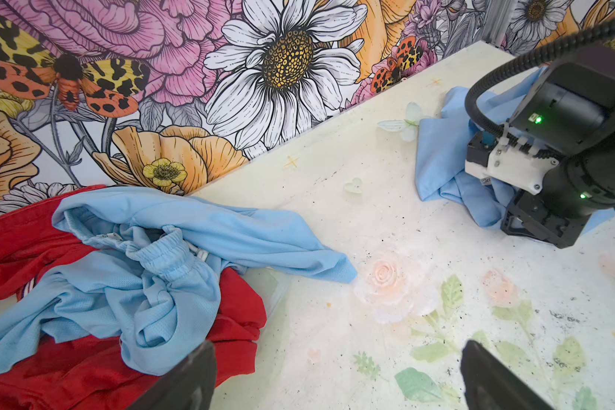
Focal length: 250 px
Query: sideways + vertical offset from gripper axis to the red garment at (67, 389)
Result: left 22.6 centimeters / down 12.7 centimeters
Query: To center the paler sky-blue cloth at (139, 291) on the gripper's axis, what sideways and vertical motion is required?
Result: left 20.7 centimeters / down 9.6 centimeters
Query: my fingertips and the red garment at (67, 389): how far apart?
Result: 26.8 centimeters
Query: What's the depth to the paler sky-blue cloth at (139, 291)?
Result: 26.0 centimeters
